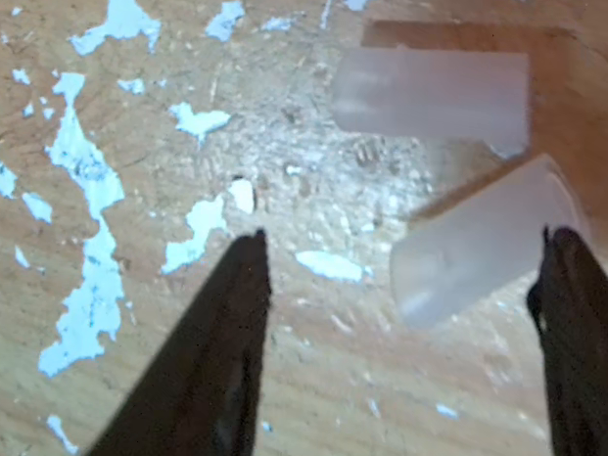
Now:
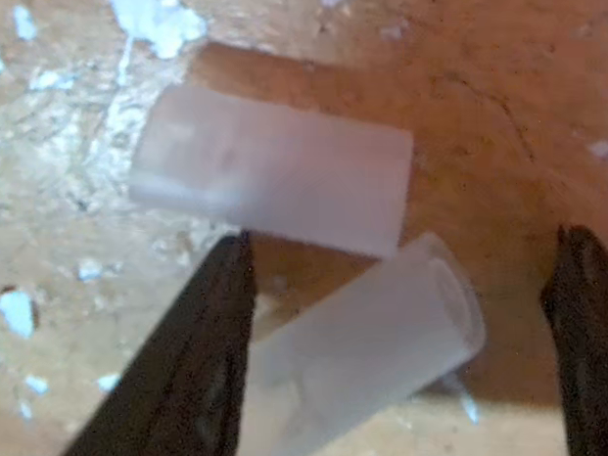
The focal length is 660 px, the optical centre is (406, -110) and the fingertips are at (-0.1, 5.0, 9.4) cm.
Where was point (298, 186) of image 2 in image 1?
[447, 112]
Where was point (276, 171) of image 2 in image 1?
[431, 102]
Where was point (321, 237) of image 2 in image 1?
[468, 143]
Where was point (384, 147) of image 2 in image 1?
[511, 79]
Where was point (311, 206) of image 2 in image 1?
[457, 126]
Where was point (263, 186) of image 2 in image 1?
[421, 112]
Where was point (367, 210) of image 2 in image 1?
[499, 133]
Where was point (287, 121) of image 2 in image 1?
[440, 65]
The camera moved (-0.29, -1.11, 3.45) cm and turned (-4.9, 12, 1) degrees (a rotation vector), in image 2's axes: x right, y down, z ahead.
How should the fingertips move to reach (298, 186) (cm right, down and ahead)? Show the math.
Match in image 1: (447, 112)
Lens distortion: small
Corrected for the turn = (447, 112) rotated by (4.9, -12, -1) degrees = (312, 53)
Shift in y = 53 - 186 = -133 px
Pixels from centre = 53 - (-110) = 163 px
Depth = (focal length * move down - pixels from centre * move ahead) / shift = (660 * (-1.11) - 163 * 3.45) / (-133) = (-732.6 - 562.35) / (-133) = -1294.95 / (-133) = 9.7 cm
Right of the camera: about -1.6 cm
Down from the camera: about 4.1 cm
Offset = (right, down, depth) - fingertips = (-1.6, 4.1, 9.7) - (-0.1, 5.0, 9.4) = (-1.5, -0.9, 0.3) cm
Would the fingertips close on that exact spot? maybe
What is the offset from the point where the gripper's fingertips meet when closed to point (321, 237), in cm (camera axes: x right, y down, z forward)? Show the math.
Match in image 1: (468, 143)
Lens distortion: small
Corrected for the turn = (468, 143) rotated by (4.9, -12, -1) degrees = (333, 80)
Shift in y = 80 - 237 = -157 px
Pixels from centre = 80 - (-110) = 190 px
Depth = (focal length * move down - pixels from centre * move ahead) / shift = (660 * (-1.11) - 190 * 3.45) / (-157) = (-732.6 - 655.5) / (-157) = -1388.1 / (-157) = 8.8 cm
Right of the camera: about -1.1 cm
Down from the camera: about 4.4 cm
Offset = (right, down, depth) - fingertips = (-1.1, 4.4, 8.8) - (-0.1, 5.0, 9.4) = (-1.0, -0.6, -0.6) cm
Would the fingertips close on that exact spot? yes
